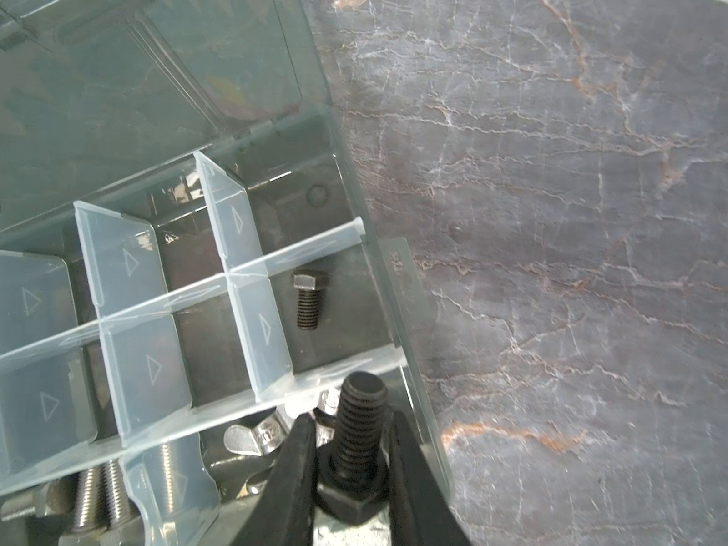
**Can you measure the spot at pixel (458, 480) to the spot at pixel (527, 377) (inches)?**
2.8 in

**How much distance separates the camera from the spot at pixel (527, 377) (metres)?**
0.191 m

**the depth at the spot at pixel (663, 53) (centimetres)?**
19.6 cm

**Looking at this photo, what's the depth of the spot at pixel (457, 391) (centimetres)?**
19.3 cm

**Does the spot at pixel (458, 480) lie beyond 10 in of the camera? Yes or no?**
no

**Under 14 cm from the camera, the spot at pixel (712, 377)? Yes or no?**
no

